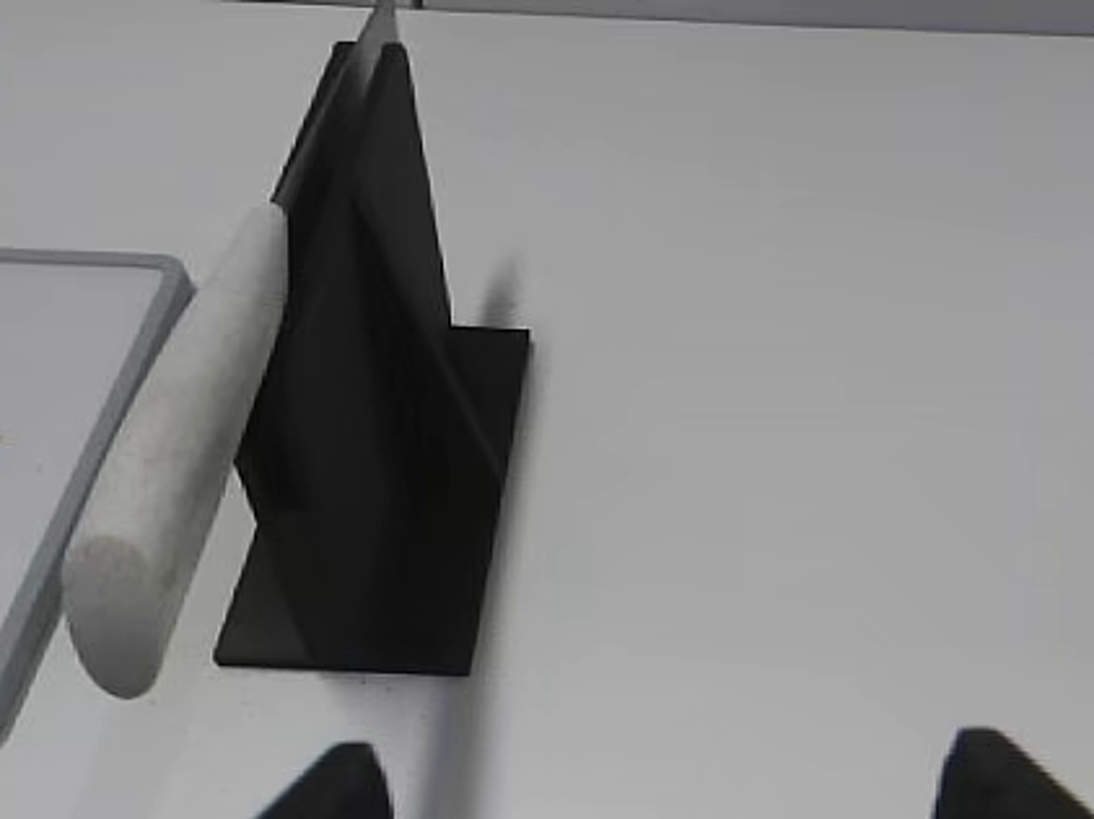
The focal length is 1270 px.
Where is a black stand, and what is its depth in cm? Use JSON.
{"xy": [374, 454], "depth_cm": 36.9}
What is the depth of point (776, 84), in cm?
58.2
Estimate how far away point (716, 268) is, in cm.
50.3
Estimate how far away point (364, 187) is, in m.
0.347
